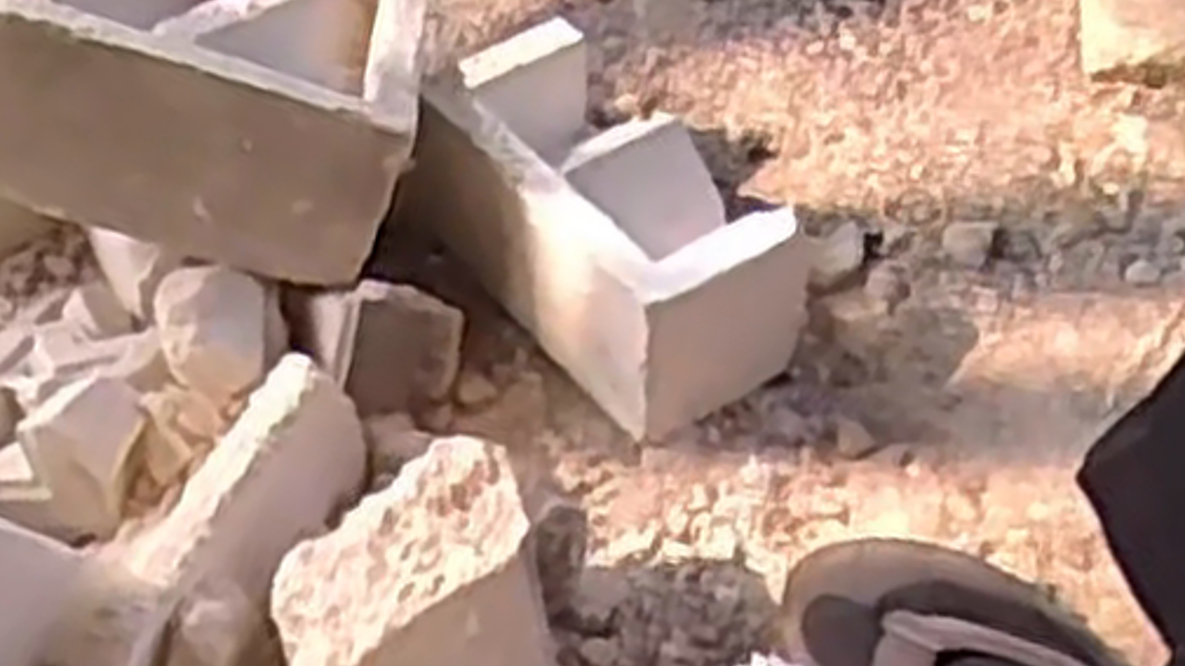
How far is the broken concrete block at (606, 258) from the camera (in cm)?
92.7
